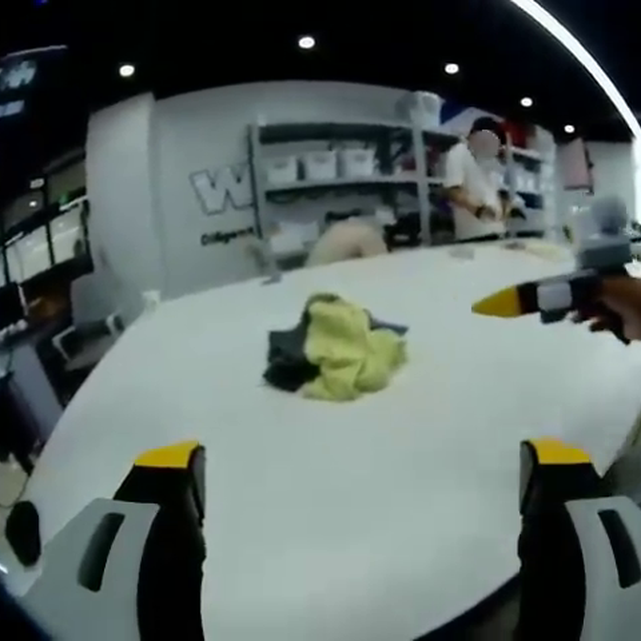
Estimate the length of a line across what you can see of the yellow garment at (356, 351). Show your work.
Real span ≈ 15.3 cm
Opposite edges: (304, 348), (404, 354)
Span in the image = √((404 − 304)² + (354 − 348)²) = 100 px
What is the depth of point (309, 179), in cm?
211.8
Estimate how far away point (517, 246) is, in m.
1.405
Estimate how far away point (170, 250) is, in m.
2.239
